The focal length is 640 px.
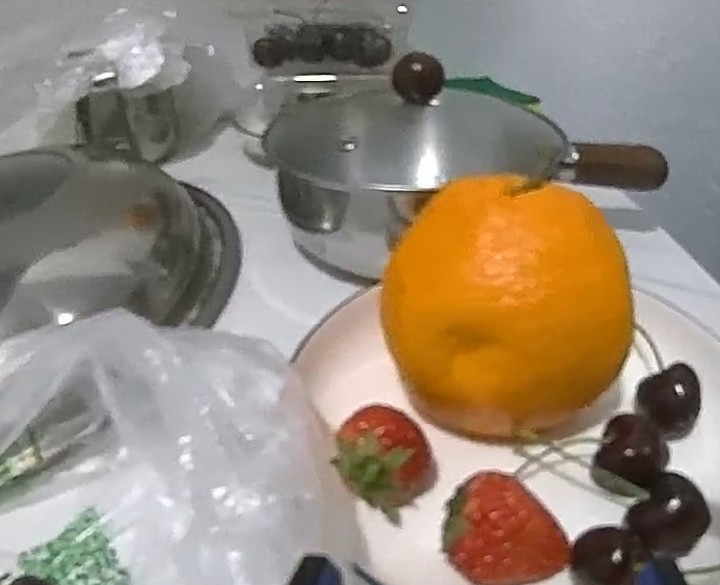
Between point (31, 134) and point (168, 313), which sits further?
point (31, 134)

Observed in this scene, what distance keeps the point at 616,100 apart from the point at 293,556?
2.087 ft

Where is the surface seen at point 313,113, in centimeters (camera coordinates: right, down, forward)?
(-3.0, -10.5, 36.5)

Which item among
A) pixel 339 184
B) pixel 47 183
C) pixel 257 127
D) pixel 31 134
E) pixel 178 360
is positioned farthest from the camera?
pixel 31 134

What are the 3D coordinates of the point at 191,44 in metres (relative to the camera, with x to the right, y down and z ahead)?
(-0.161, -0.232, 0.549)

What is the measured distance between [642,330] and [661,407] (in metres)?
0.050

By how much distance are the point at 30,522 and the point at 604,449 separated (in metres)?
0.220

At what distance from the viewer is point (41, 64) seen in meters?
0.523

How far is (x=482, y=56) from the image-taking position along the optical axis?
23.58 inches

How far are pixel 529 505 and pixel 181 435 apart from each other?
10.4cm

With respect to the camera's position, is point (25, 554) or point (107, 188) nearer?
point (25, 554)

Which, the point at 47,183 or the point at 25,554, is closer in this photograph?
the point at 25,554

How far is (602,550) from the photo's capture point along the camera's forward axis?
0.163 metres

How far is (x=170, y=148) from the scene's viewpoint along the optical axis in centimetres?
52.1

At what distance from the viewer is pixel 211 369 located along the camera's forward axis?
0.192 meters

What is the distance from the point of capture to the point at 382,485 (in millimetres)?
197

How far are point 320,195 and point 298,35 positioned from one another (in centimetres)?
20.6

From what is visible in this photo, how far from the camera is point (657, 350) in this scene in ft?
0.848

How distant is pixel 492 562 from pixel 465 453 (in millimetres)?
61

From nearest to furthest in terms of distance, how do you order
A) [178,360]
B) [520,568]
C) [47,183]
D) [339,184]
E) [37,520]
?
[520,568] < [178,360] < [37,520] < [339,184] < [47,183]

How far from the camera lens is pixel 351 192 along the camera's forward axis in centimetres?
29.4

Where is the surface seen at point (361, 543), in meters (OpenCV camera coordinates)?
(-0.001, 0.077, 0.186)

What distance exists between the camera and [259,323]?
31.7 cm
